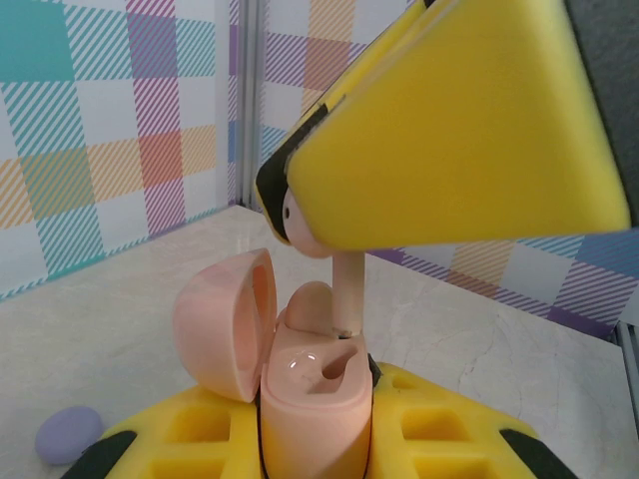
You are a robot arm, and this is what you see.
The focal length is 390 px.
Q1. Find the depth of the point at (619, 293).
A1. 59.4 cm

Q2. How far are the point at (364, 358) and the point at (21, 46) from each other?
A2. 57.9 cm

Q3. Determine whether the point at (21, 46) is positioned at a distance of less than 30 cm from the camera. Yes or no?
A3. No

